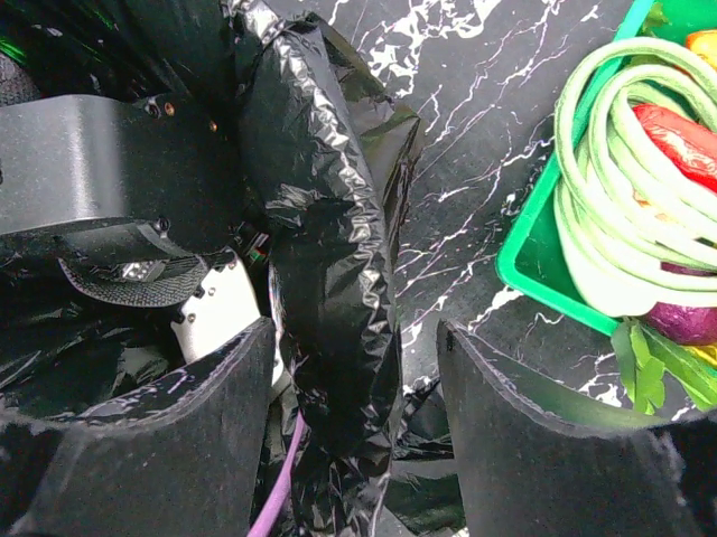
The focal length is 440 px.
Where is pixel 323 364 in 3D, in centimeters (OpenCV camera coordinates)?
(-1.3, 2.9, 14.0)

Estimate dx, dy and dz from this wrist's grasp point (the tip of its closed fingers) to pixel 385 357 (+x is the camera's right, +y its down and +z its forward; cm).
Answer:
(0.8, 0.4, -2.6)

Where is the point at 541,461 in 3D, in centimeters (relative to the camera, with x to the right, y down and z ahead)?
(2.7, 2.8, 6.6)

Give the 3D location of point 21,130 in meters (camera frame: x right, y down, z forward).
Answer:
(-0.094, -0.040, 0.120)

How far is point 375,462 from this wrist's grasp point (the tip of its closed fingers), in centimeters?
4.2

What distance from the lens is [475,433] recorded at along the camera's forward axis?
10.2 centimetres

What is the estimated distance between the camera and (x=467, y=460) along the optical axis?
0.11 m

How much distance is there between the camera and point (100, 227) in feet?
0.44

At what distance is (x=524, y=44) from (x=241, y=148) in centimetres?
30.9

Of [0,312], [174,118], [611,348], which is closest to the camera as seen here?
[174,118]

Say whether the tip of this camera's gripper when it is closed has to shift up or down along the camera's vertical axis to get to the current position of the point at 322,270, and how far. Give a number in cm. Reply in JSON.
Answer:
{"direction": "up", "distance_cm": 2.0}

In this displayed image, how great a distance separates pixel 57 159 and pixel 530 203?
280mm

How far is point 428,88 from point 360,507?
344 mm

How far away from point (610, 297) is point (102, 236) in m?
0.30

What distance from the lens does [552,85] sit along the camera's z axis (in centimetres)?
36.5

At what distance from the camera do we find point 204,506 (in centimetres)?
8.1

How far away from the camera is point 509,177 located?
372mm

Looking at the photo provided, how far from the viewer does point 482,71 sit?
14.64 inches

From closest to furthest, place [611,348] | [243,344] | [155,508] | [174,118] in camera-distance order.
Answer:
[155,508] < [243,344] < [174,118] < [611,348]

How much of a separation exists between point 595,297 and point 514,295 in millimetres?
75

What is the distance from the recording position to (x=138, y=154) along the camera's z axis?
0.421ft

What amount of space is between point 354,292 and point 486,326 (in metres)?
0.28

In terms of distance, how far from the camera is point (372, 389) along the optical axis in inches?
4.99

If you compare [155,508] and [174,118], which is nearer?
[155,508]

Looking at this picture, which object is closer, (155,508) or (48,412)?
(155,508)

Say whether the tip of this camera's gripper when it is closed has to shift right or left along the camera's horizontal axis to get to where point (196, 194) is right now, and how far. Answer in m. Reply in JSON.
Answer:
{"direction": "left", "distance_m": 0.055}

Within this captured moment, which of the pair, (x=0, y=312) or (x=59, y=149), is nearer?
(x=59, y=149)
